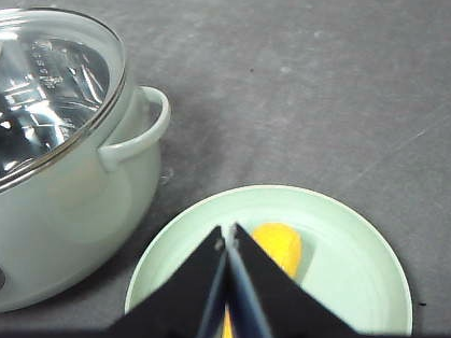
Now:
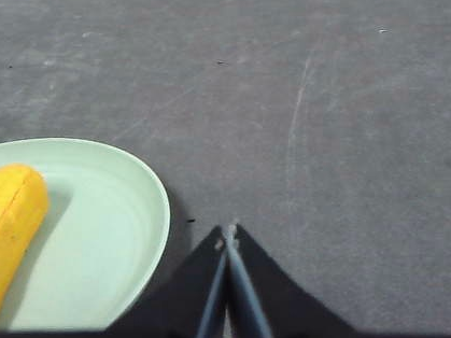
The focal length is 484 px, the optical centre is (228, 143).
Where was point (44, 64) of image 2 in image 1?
[281, 70]
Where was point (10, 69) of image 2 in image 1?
[251, 73]
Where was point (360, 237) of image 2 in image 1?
out of view
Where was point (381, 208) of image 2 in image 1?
out of view
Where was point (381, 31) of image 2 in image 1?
out of view
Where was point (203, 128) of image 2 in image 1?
[437, 189]
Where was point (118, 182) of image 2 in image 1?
[359, 247]
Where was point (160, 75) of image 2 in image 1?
[393, 106]
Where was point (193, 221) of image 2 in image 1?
[424, 305]
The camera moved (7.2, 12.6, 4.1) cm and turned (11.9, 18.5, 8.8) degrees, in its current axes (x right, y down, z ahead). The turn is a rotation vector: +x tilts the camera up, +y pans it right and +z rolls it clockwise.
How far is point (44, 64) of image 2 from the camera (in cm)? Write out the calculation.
In image 1: (281, 70)
Lens distortion: small
Corrected for the turn = (281, 70) rotated by (-11.9, -18.5, -8.8) degrees = (119, 176)
Shift in y = 176 - 64 = 112 px
Pixels from centre = 176 - 143 = 33 px
Depth = (focal length * move down - pixels from centre * move ahead) / shift = (484 * 12.6 - 33 * 4.1) / 112 = (6098.4 - 135.3) / 112 = 5963.1 / 112 = 53.2 cm
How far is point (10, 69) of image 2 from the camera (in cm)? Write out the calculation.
In image 1: (251, 73)
Lens distortion: small
Corrected for the turn = (251, 73) rotated by (-11.9, -18.5, -8.8) degrees = (88, 183)
Shift in y = 183 - 69 = 114 px
Pixels from centre = 183 - 143 = 40 px
Depth = (focal length * move down - pixels from centre * move ahead) / shift = (484 * 12.6 - 40 * 4.1) / 114 = (6098.4 - 164) / 114 = 5934.4 / 114 = 52.1 cm
